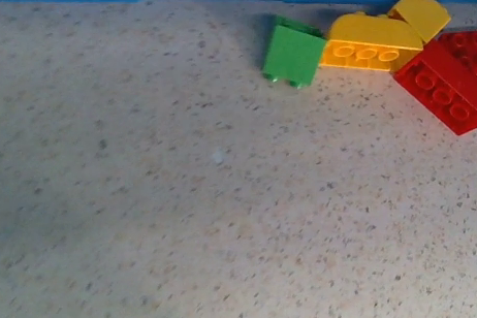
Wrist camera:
**Question:** How wide is the green lego where the fingers would close on it?
Options: 20.3 cm | 5.7 cm | 3.0 cm | 10.8 cm
**Answer:** 3.0 cm

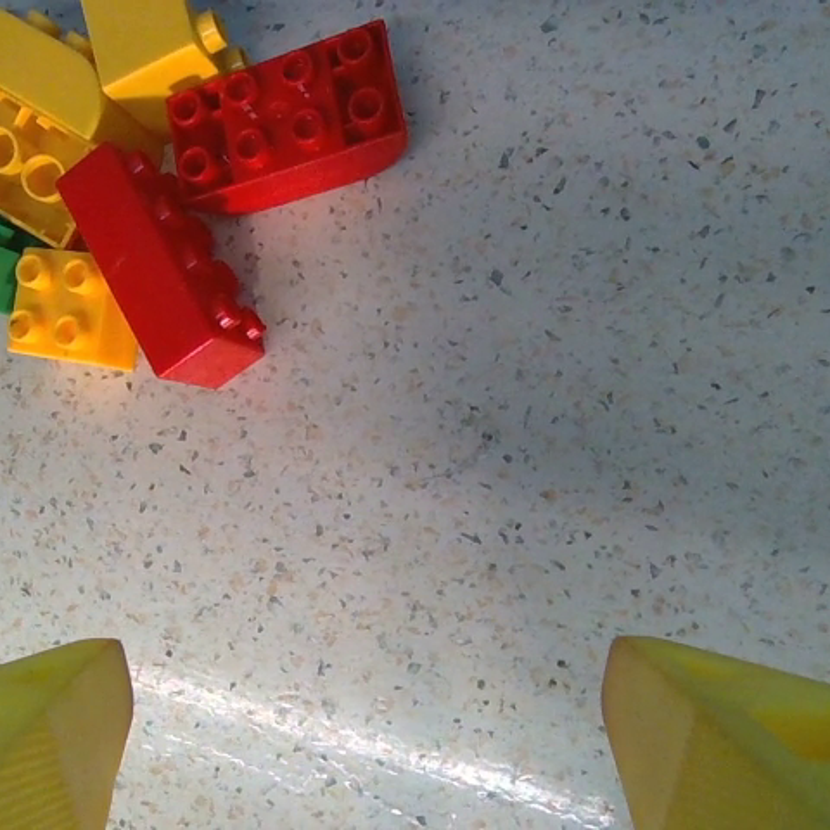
**Question:** How wide is the red lego at [308, 121] where the fingers would close on it?
Options: 3.5 cm | 1.7 cm | 2.4 cm
**Answer:** 3.5 cm

